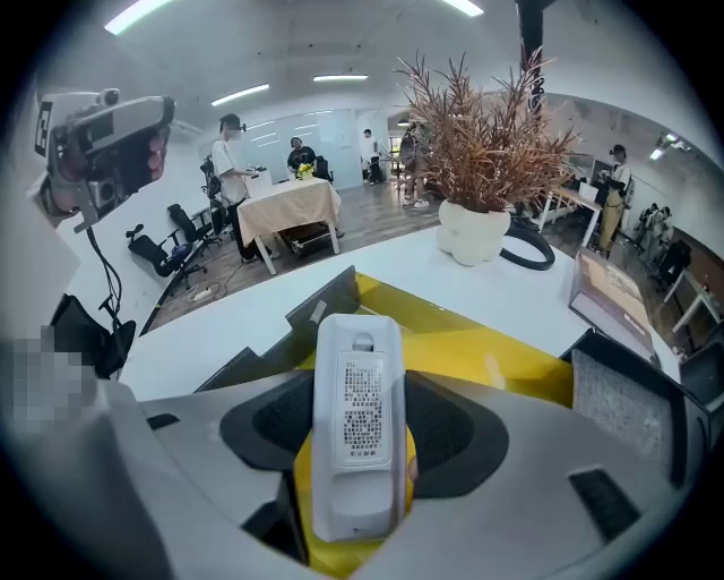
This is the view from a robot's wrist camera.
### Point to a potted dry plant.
(481, 148)

